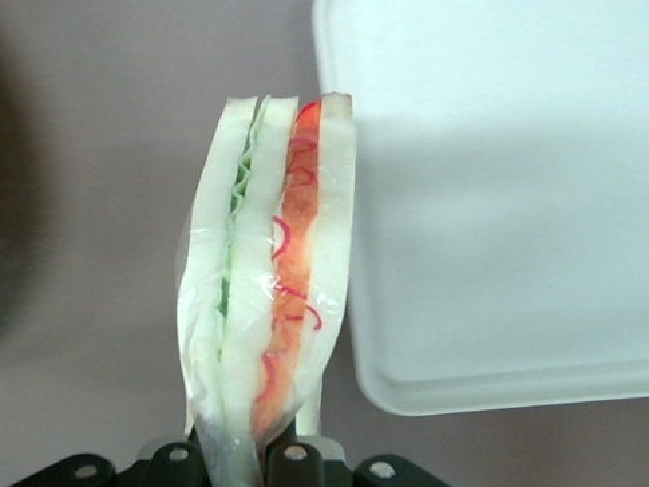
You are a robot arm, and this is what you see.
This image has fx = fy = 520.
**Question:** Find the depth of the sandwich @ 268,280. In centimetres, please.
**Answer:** 13.7 cm or so.

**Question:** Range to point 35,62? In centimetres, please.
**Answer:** Around 26.8 cm.

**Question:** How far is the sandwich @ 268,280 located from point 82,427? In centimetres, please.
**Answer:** It comes to 28.8 cm.

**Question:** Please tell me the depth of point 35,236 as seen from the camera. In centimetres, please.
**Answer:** It's about 30.1 cm away.

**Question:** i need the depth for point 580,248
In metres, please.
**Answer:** The camera is 0.300 m from point 580,248.

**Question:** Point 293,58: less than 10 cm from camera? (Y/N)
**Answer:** N

